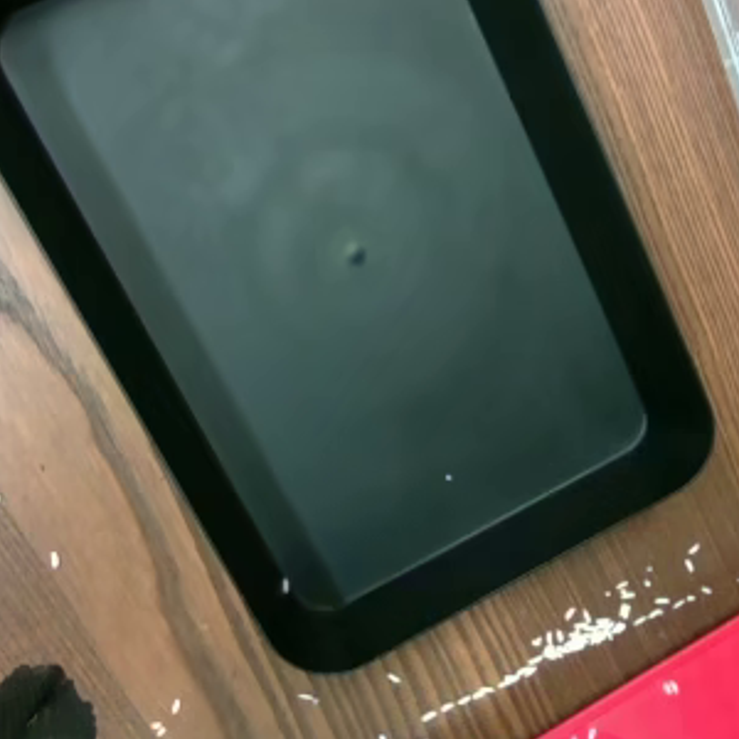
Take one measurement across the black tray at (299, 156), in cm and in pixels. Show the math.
Physical size: about 20.8 cm
Opposite edges: (100, 344), (573, 83)
Apparent size = sqrt((573 - 100)^2 + (344 - 83)^2) = 540 px
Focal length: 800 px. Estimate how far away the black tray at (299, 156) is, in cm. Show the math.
Depth = focal length * physical size / apparent size = 800 * 20.8 / 540 = 30.8 cm
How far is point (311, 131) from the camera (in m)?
0.302
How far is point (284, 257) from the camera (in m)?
0.306
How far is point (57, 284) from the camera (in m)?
0.292
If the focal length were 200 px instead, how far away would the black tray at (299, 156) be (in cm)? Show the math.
Depth = focal length * physical size / apparent size = 200 * 20.8 / 540 = 7.7 cm
